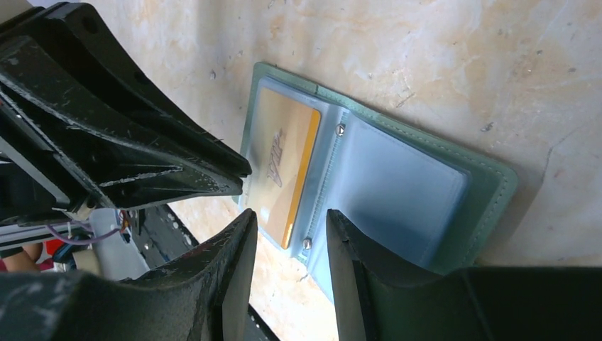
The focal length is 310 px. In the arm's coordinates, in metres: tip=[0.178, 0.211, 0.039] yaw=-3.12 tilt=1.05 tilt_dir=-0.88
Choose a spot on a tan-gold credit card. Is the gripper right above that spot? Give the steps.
Tan-gold credit card: at (285, 120)
Going straight down, the gripper lands at: (333, 205)
Offset right in the picture ≈ -0.026 m
Offset up in the picture ≈ 0.047 m
Picture right, in the arm's axes = (cos(yaw), sin(yaw)) = (cos(-3.12), sin(-3.12)) = (-1.000, -0.022)
Picture up, in the arm's axes = (-sin(yaw), cos(yaw)) = (0.022, -1.000)
Move = offset right × picture right + offset up × picture up = -0.026 × (-1.000, -0.022) + 0.047 × (0.022, -1.000) = (0.027, -0.046) m
New position = tip + move = (0.178, 0.211) + (0.027, -0.046) = (0.205, 0.165) m
Length of the move = √(0.027² + (-0.046)²) = 0.053 m
Lined up (within 0.02 m)? 0.053 ≥ 0.02, so no
